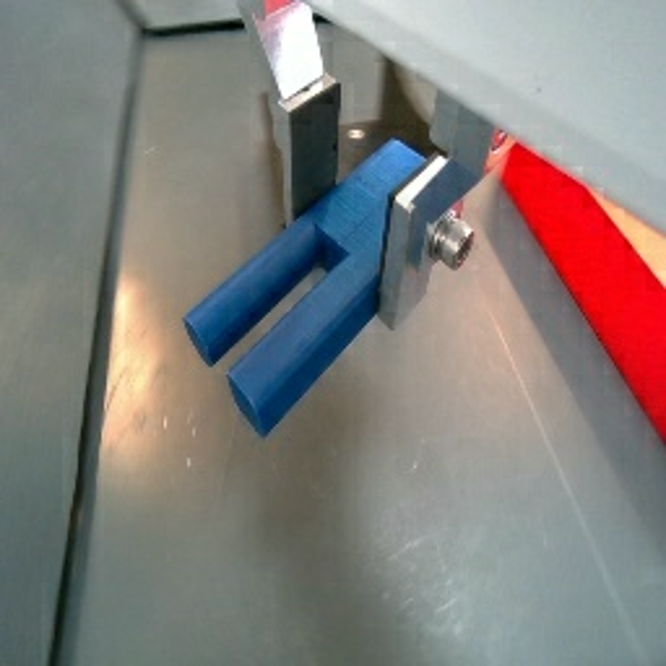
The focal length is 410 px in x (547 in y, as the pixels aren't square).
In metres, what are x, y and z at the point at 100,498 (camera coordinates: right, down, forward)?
(-0.115, 0.062, 0.207)

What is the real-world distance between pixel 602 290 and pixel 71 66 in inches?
16.32

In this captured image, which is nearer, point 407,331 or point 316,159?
point 316,159

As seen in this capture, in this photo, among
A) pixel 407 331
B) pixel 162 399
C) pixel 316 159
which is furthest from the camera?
pixel 407 331

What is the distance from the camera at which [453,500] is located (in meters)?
0.209

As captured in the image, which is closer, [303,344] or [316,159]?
[303,344]

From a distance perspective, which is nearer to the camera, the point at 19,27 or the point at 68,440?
the point at 68,440

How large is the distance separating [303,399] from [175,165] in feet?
0.659

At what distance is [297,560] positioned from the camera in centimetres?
19.5

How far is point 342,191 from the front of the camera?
0.160 m

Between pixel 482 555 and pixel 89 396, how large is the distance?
0.223 m

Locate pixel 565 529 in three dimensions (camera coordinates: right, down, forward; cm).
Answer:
(12.1, 7.3, 20.3)

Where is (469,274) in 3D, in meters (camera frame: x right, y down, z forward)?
(0.101, -0.032, 0.284)

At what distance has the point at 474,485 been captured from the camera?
8.39 inches

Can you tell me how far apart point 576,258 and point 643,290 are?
0.158 ft

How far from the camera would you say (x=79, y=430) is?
0.212m

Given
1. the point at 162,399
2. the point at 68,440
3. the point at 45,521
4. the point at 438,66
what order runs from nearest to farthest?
the point at 438,66 → the point at 45,521 → the point at 68,440 → the point at 162,399

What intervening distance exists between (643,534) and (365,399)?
0.148m

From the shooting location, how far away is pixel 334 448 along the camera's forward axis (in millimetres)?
222

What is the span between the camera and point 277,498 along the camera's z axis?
209mm

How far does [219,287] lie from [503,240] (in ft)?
0.777

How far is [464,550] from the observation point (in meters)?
0.198

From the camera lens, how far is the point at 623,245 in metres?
0.233
